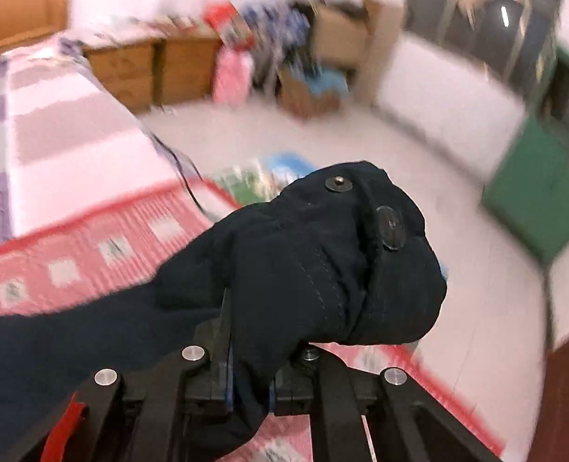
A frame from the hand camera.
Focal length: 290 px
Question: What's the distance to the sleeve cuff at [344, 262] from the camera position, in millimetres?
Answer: about 91 mm

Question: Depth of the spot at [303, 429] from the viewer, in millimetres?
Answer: about 232 mm

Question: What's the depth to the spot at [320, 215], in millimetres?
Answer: about 102 mm

